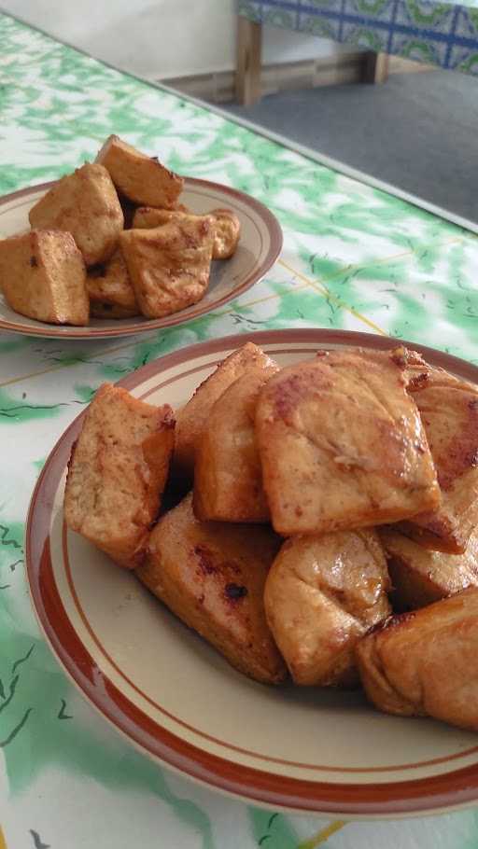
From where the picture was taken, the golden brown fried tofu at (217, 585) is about 0.307 metres away.
